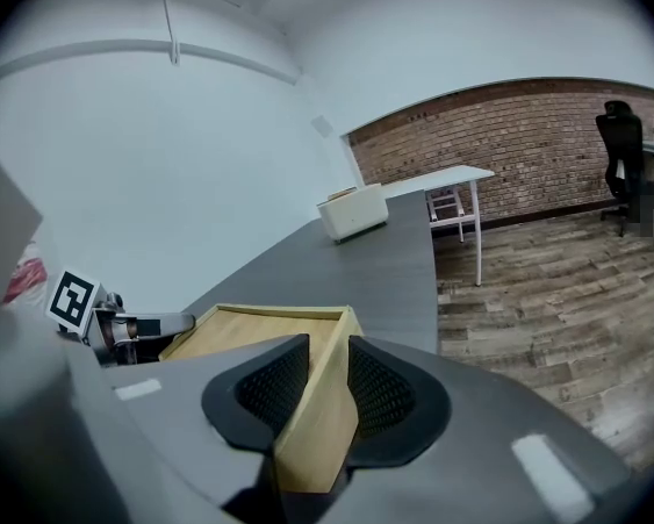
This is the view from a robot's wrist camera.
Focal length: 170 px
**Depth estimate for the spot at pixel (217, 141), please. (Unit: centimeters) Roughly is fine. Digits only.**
70

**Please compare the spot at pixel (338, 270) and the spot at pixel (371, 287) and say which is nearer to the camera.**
spot at pixel (371, 287)

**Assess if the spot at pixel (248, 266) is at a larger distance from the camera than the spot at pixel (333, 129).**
No

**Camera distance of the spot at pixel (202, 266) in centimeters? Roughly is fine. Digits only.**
64

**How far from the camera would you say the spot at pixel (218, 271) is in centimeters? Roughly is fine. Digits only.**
69

